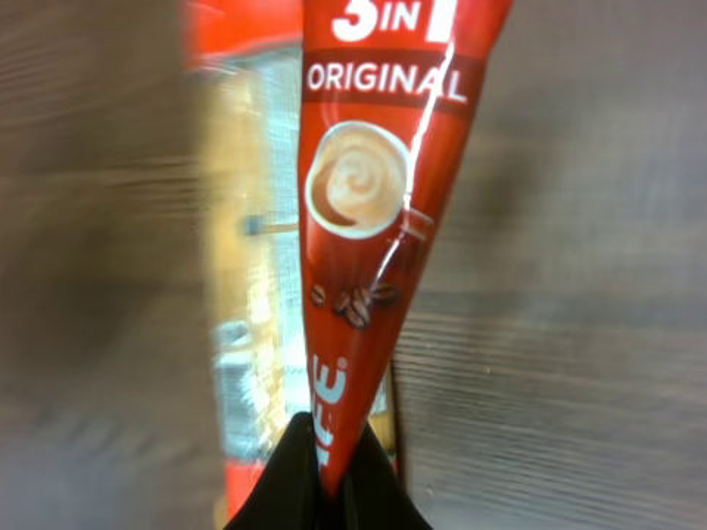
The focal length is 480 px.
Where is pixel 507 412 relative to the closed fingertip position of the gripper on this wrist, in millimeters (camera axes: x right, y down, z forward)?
(68, 28, 107)

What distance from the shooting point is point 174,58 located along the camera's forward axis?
285 millimetres

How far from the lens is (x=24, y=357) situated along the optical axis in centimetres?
32.6

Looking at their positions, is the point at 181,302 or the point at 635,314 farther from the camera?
the point at 181,302

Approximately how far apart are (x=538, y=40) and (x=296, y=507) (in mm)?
209

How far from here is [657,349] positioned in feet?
0.600

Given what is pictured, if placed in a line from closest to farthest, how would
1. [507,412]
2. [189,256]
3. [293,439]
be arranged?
[293,439]
[507,412]
[189,256]

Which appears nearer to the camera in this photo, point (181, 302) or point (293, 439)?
point (293, 439)

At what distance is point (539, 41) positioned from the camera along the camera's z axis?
20.4 centimetres

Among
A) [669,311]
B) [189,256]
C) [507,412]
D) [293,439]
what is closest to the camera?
[293,439]

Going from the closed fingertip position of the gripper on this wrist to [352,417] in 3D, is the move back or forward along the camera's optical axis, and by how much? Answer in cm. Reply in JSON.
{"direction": "back", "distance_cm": 2.3}

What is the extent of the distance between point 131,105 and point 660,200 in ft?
0.958

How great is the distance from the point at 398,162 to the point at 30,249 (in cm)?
35.5

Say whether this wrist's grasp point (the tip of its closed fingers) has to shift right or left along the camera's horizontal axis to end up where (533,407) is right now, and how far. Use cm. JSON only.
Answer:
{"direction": "right", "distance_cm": 7.8}

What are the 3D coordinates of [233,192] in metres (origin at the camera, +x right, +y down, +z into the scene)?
(-0.057, -0.034, 0.223)

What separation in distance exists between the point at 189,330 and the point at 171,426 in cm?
5.7

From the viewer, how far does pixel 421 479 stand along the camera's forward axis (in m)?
0.214

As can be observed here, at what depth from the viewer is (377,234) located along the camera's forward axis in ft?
0.220

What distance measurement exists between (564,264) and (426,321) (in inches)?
2.46

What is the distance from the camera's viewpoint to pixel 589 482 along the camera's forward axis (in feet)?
0.621

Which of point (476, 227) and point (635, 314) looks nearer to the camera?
point (635, 314)

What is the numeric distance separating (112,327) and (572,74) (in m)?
0.285

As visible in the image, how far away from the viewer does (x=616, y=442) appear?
0.187 m

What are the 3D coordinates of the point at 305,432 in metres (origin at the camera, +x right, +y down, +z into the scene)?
(-0.008, 0.029, 0.082)

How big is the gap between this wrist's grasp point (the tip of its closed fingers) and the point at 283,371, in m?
0.117

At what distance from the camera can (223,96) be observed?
0.740ft

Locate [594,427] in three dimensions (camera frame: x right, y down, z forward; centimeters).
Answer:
(9.4, 6.4, 19.0)
